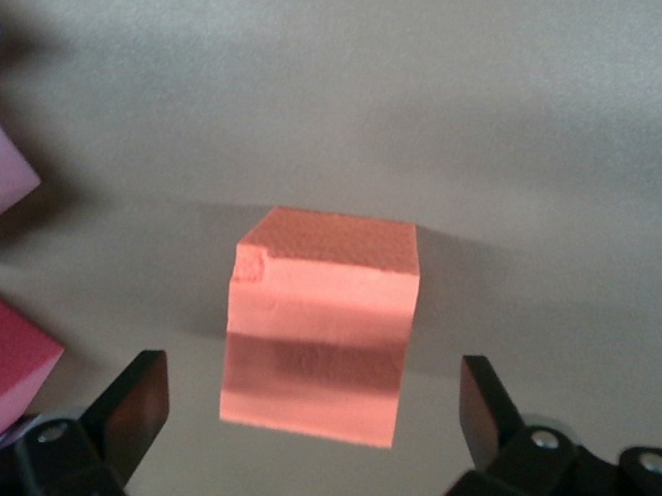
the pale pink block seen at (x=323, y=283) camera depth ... 15.3cm
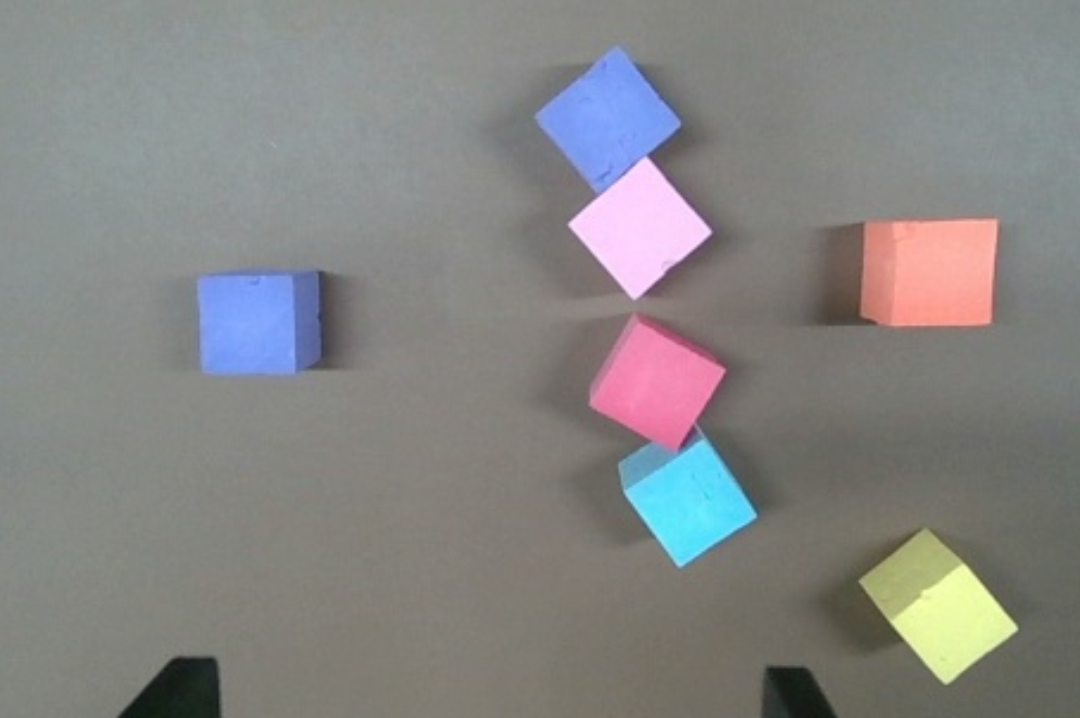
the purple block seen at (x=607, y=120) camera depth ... 52.9cm
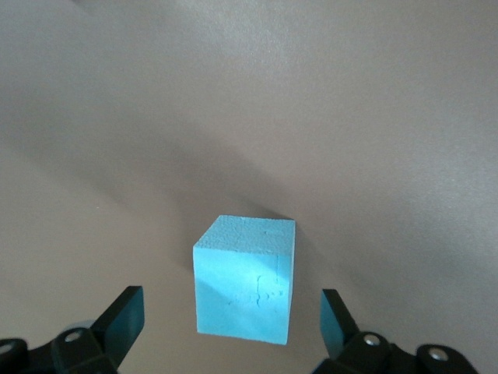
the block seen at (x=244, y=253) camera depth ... 17.6cm
